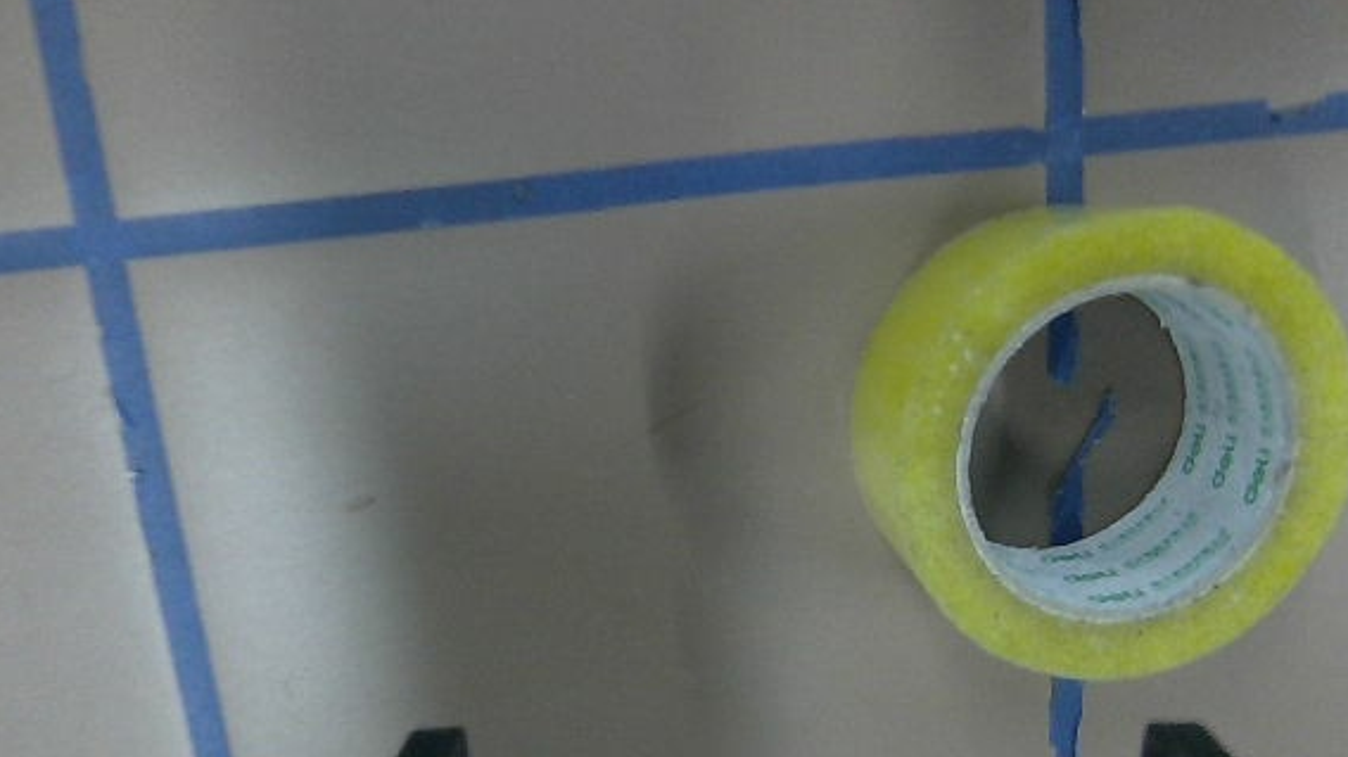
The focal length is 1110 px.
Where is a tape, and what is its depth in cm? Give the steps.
Location: (1159, 589)
Edge pixels: (1105, 212), (1105, 677)
Size in the image = 677 − 212 = 465 px
True size ≈ 10.8 cm
Distance from the camera = focal length × true size / size in the image = 1110 × 10.8 / 465 = 25.8 cm
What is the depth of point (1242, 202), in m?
0.290
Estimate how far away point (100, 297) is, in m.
0.268
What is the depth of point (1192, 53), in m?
0.279
